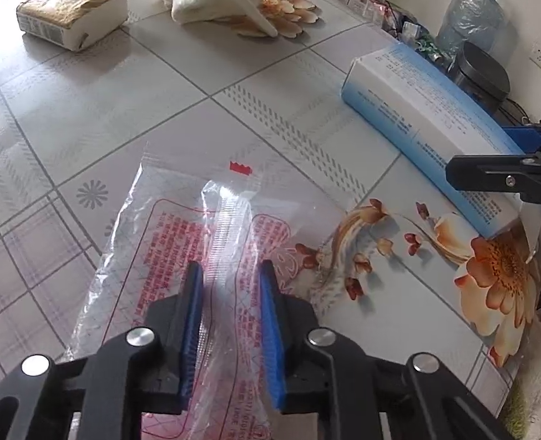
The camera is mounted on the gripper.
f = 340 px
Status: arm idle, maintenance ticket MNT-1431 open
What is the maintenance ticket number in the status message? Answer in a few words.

MNT-1431

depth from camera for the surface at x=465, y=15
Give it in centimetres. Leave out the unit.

107

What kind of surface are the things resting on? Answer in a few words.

A pale tile-patterned surface with flowers

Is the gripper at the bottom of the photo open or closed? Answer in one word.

Open

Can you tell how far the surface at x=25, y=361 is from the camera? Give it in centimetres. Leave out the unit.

6

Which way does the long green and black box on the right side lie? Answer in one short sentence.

The box on the right is blue and white, not green and black, and it lies diagonally.

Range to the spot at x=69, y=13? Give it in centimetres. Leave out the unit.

16

